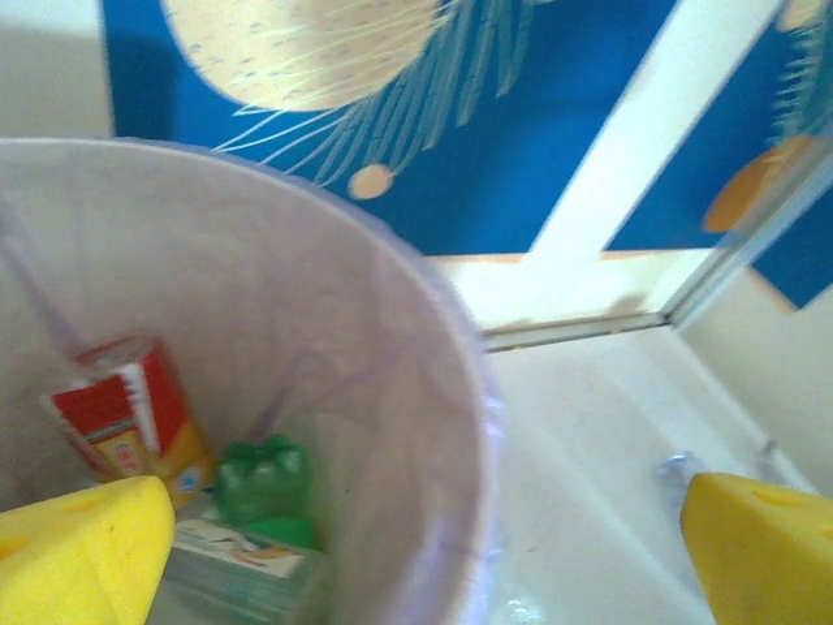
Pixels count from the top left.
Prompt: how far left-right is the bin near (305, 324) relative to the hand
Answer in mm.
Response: Should be 65 mm to the left.

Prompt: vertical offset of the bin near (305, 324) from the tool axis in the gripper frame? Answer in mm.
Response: It's 58 mm down in the gripper's frame.

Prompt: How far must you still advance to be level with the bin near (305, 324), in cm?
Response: Looks like 18.3 cm.

